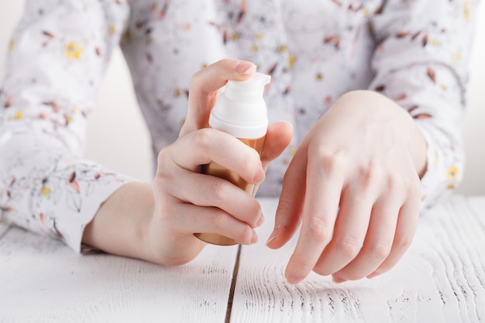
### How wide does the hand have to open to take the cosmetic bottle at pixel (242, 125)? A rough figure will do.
38 millimeters

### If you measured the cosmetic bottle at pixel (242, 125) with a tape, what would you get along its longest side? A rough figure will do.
117 millimeters

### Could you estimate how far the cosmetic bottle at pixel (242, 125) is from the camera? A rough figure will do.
565 millimeters

